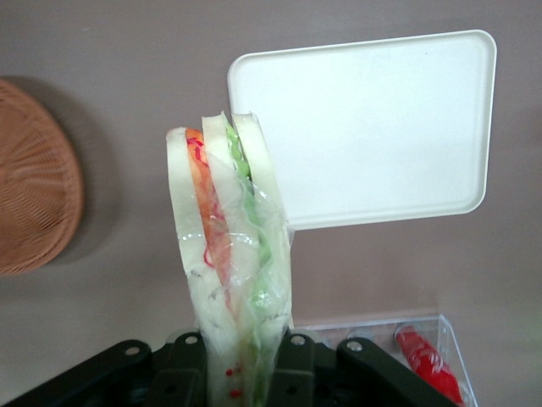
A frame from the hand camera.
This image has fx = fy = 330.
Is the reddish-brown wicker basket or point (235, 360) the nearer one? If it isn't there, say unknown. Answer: point (235, 360)
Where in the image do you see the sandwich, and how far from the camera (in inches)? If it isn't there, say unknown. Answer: (230, 254), 4.6 inches
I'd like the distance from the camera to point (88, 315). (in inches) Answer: 22.9 inches
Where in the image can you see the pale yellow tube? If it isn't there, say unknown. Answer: unknown
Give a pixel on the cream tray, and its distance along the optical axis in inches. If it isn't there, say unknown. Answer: (381, 127), 19.3 inches
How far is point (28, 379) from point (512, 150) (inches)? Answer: 36.8 inches
